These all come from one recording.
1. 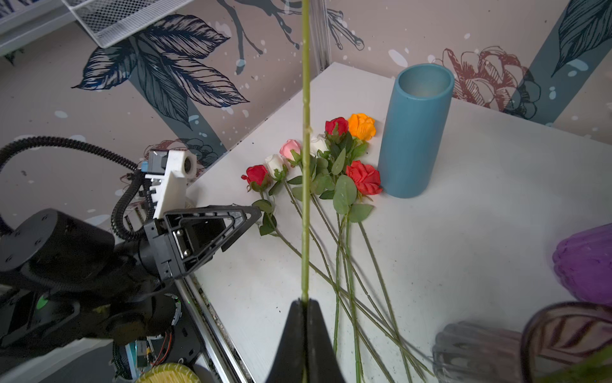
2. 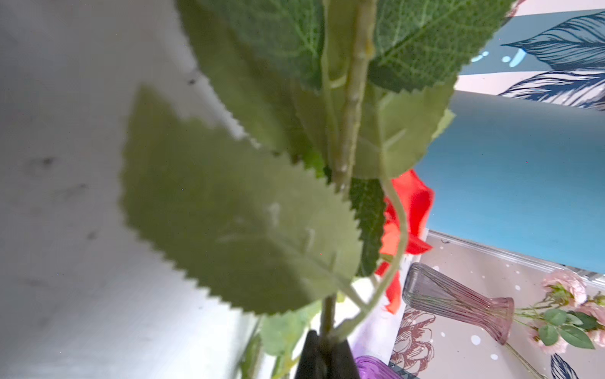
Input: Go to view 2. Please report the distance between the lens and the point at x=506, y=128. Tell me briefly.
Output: Depth: 5.3 inches.
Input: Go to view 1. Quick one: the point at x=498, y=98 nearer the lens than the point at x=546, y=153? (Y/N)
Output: N
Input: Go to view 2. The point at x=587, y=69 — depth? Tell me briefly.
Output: About 13.4 inches.
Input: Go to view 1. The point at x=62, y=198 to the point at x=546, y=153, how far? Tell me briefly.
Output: About 40.0 inches, straight-line.
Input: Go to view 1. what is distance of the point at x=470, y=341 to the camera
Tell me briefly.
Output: 9.7 inches.
